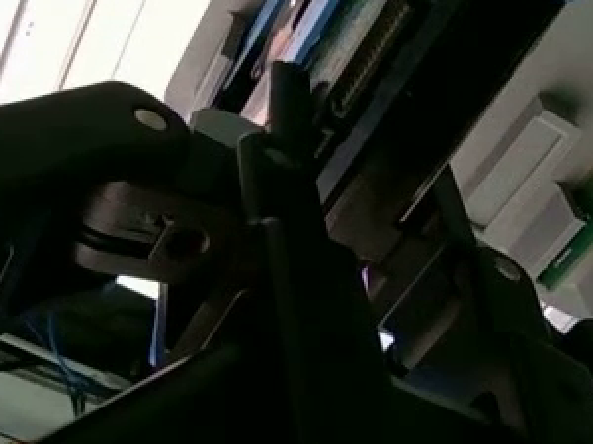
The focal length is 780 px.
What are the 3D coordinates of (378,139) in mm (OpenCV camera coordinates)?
(14, -14, 130)

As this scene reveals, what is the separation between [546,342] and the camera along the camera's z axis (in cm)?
11.2

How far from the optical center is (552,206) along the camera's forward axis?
0.978ft

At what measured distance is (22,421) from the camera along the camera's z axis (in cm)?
137.4

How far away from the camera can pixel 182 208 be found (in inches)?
4.33

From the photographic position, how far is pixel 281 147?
0.122 meters

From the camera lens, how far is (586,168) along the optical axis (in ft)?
0.970

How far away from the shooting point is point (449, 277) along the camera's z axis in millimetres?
128

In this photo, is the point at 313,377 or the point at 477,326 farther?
the point at 477,326

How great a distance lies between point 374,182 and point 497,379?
4.5 centimetres

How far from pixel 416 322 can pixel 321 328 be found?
1.87 inches

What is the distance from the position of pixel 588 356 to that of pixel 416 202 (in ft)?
0.124

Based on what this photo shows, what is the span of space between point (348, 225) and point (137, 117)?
0.046 m

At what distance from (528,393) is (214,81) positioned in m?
0.208

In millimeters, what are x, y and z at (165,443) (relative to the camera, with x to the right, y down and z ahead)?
(-12, 21, 73)

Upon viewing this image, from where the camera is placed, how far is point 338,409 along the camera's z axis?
7.7 cm

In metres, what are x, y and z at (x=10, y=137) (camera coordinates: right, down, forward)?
(-0.035, -0.010, 0.094)

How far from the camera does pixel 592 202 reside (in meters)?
0.290

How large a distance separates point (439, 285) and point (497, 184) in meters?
0.174
